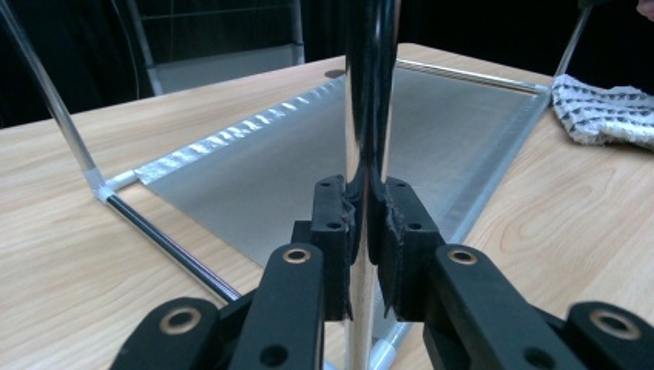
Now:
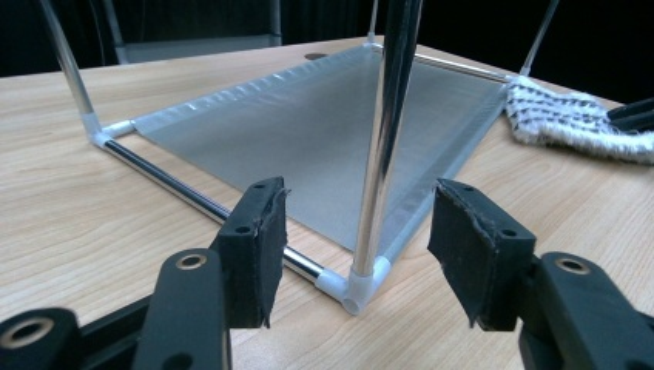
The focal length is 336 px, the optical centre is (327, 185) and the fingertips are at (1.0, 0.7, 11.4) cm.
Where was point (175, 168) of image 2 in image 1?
[171, 224]
